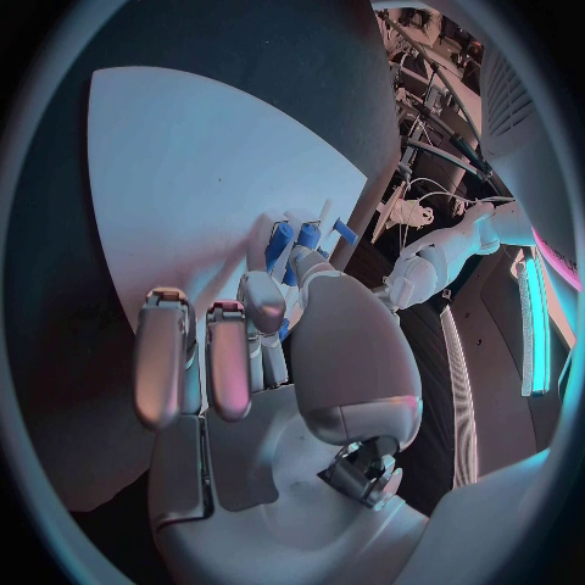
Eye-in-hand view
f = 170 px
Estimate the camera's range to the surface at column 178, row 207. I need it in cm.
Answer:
7 centimetres
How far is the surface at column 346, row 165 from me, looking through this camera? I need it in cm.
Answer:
19 centimetres
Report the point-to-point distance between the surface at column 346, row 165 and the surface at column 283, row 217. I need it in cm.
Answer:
13 centimetres
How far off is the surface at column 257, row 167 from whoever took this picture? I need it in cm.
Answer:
10 centimetres
